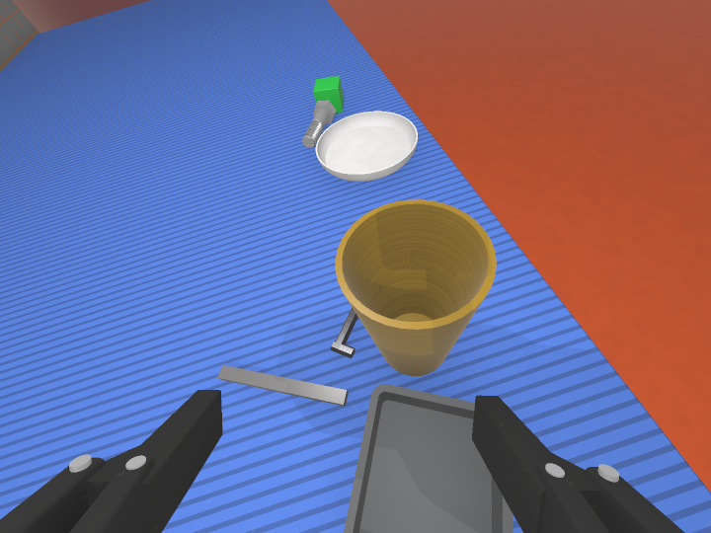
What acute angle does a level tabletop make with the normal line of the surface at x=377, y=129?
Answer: 88°
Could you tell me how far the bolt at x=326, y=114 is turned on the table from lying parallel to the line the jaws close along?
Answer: 76°
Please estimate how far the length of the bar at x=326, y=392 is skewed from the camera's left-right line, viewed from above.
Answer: 13°
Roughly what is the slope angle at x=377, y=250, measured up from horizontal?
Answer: 84°
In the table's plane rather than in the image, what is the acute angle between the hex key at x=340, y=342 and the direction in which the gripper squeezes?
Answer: 66°
